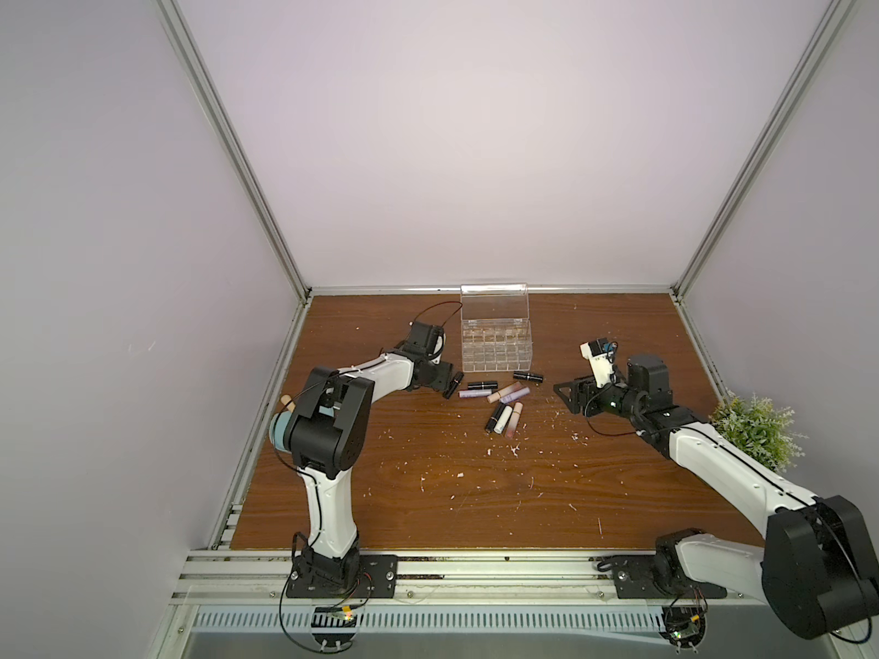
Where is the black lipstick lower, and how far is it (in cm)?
(499, 407), 97.1 cm
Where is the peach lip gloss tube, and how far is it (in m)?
(494, 397), 0.985 m
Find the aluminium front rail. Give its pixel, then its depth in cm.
(427, 578), 76.0 cm
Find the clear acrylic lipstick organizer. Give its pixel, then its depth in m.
(495, 328), 1.093 m
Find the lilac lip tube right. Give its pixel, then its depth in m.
(521, 392), 0.994 m
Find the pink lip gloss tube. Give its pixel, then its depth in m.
(515, 418), 0.945 m
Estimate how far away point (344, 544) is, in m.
0.643
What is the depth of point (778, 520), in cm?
42.3
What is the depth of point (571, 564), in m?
0.772
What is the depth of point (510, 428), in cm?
93.5
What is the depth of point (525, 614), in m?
0.715
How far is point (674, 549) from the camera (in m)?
0.645
